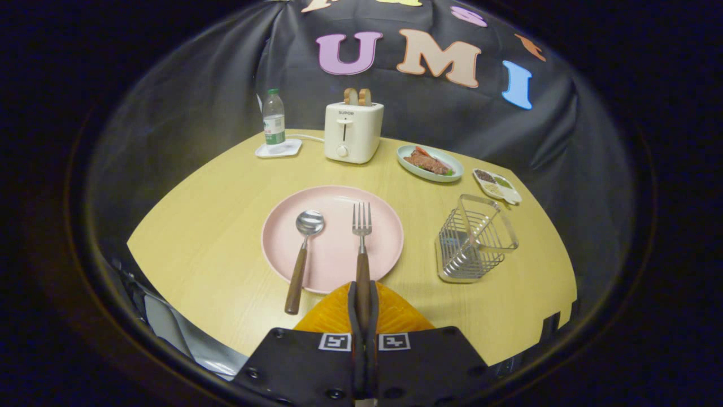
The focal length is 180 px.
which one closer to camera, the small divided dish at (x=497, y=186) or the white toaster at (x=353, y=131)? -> white toaster
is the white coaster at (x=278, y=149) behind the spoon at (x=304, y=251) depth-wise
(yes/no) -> yes
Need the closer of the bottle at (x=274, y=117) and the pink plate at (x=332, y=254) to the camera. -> pink plate
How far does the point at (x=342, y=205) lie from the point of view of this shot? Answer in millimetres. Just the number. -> 312
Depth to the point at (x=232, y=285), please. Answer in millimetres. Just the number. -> 175
